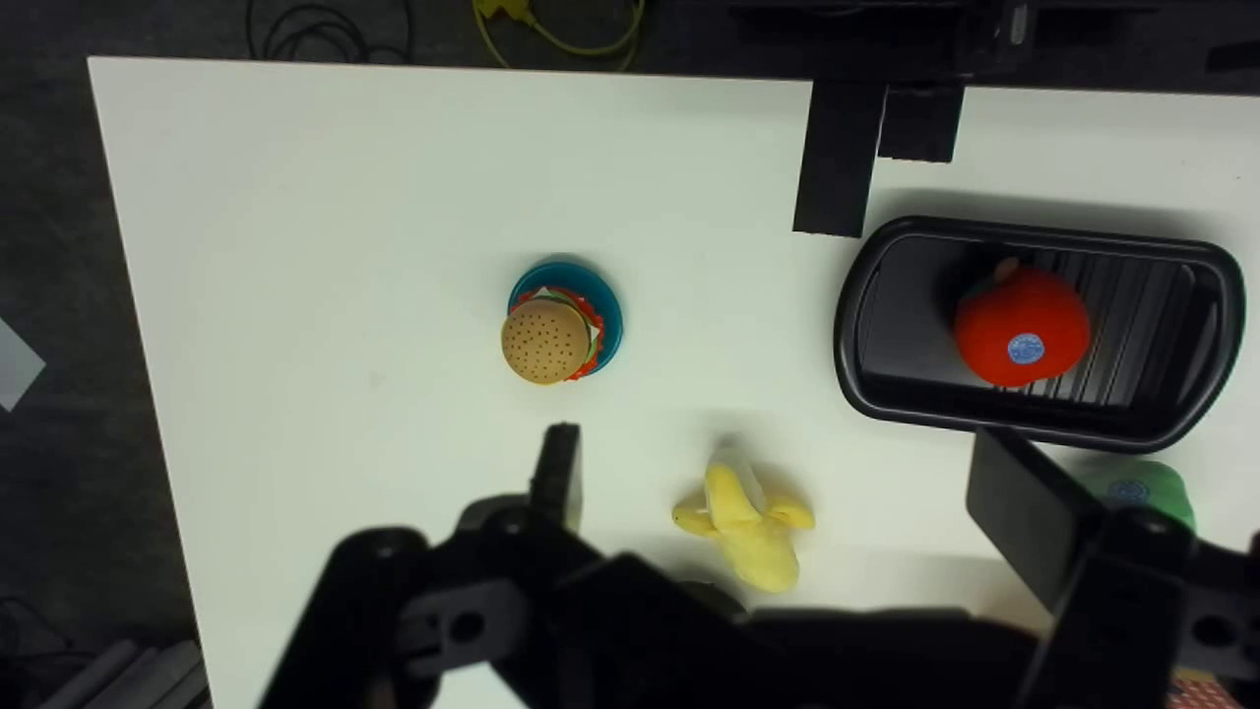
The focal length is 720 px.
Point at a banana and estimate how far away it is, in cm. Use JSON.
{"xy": [757, 546], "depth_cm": 56.9}
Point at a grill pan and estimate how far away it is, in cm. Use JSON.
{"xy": [912, 319], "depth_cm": 54.4}
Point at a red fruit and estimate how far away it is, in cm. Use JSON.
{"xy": [1025, 336], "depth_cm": 45.8}
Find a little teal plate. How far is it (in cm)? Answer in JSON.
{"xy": [607, 307], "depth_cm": 59.1}
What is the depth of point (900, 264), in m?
0.532
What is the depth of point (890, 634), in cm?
9.3
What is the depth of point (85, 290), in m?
1.776
